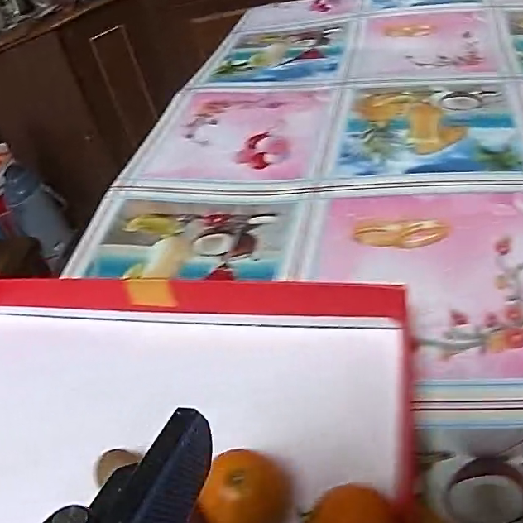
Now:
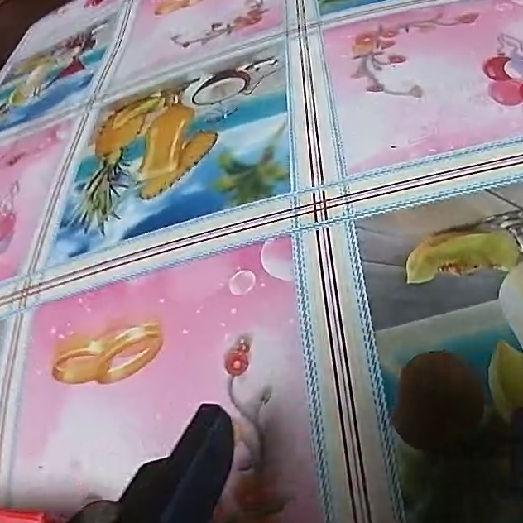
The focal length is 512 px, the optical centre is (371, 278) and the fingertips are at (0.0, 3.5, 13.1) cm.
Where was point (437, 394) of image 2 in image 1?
out of view
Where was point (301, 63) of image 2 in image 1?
[518, 101]
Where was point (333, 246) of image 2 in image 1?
out of view
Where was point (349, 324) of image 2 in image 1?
out of view
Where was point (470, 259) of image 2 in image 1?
out of view
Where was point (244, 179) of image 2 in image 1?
[493, 158]
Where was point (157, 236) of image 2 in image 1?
[435, 176]
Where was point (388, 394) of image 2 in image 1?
out of view
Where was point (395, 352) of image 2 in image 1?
out of view
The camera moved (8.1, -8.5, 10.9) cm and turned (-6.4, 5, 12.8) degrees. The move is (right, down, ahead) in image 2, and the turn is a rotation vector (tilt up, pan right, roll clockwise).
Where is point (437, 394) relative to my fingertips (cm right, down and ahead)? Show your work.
In image 1: out of view, so can't triangulate
Depth ≈ 14.0 cm
Right of the camera = (x − centre x) × depth ÷ focal length = (437 − 371) × 14.0 ÷ 512 = 1.8 cm
Down from the camera = (y − centre y) × depth ÷ focal length = (394 − 278) × 14.0 ÷ 512 = 3.2 cm
From the fingertips = (right, down, depth) − fingertips = (1.8, 3.2, 14.0) − (0.0, 3.5, 13.1) = (1.8, -0.3, 0.9) cm
Would the fingertips close on that exact spot? maybe
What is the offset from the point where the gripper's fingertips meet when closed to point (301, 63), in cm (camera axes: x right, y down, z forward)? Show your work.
In image 1: (518, 101)
Lens distortion: too large to triangulate
Depth ≈ 24.9 cm
Right of the camera ≈ -3.7 cm
Down from the camera ≈ -11.3 cm
From the fingertips = (right, down, depth) − fingertips = (-3.7, -11.3, 24.9) − (0.0, 3.5, 13.1) = (-3.7, -14.8, 11.8) cm
Would the fingertips close on that exact spot? no
